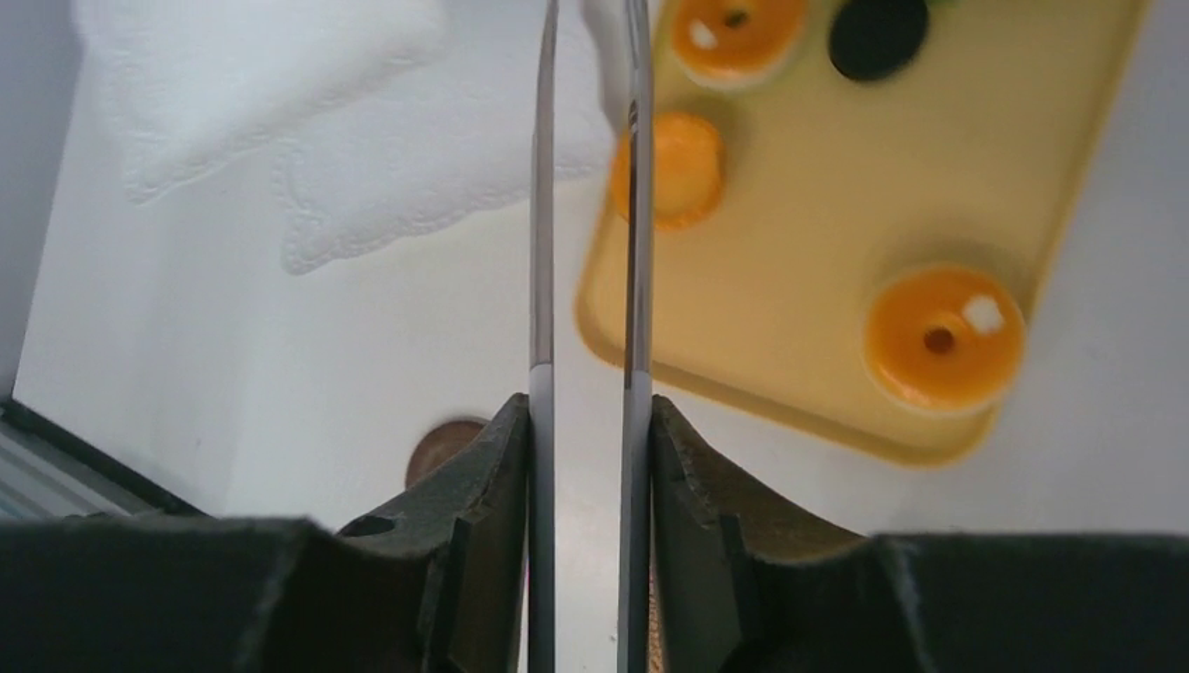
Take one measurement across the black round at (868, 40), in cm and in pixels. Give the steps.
Physical span ~ 4.3 cm
Endpoints: (830, 40), (924, 40)
Span in the image = 924 - 830 = 94 px
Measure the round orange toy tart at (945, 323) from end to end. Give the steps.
Physical span ~ 6.7 cm
Endpoints: (945, 265), (945, 414)
Span in the image = 414 - 265 = 149 px
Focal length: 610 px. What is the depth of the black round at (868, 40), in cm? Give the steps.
Distance from the camera = focal length * physical span / span in the image = 610 * 4.3 / 94 = 27.9 cm
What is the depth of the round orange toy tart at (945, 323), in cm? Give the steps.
Distance from the camera = focal length * physical span / span in the image = 610 * 6.7 / 149 = 27.4 cm
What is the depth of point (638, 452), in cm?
12.9
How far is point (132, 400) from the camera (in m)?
0.494
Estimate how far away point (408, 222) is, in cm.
39.3
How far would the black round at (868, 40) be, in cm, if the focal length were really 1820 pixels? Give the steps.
Distance from the camera = focal length * physical span / span in the image = 1820 * 4.3 / 94 = 83.3 cm
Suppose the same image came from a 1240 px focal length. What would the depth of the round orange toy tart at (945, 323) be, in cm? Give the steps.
Distance from the camera = focal length * physical span / span in the image = 1240 * 6.7 / 149 = 55.8 cm
